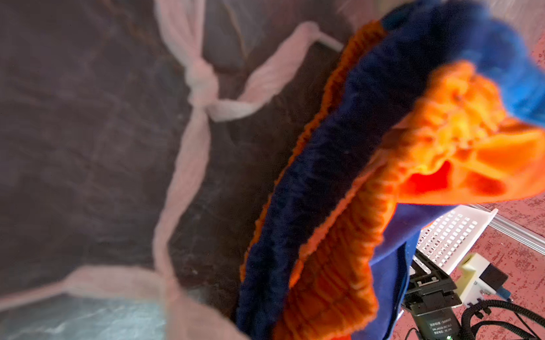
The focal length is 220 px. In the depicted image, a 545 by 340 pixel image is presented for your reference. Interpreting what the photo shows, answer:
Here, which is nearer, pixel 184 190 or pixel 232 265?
pixel 184 190

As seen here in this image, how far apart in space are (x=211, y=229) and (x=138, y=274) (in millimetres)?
27

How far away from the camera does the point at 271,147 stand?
83 millimetres

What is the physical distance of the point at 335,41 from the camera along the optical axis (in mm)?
79

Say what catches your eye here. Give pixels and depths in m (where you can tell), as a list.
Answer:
- gathered waistband (322,187)
- white knotted drawstring (198,81): 0.054 m

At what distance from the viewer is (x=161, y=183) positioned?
2.36 inches

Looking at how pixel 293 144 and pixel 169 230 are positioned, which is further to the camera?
pixel 293 144

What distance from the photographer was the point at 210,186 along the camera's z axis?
0.072m

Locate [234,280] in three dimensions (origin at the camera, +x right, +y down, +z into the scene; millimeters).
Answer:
(-20, 54, 113)

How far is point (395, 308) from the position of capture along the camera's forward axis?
161mm

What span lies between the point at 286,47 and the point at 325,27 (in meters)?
0.017

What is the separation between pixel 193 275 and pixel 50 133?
0.069 meters

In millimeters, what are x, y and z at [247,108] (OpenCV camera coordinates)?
(-8, -17, 68)

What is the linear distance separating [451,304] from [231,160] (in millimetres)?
414

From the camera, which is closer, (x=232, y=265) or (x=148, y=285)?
(x=148, y=285)

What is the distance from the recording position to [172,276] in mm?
81

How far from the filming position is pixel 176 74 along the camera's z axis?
0.050m

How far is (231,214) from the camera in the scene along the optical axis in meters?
0.087
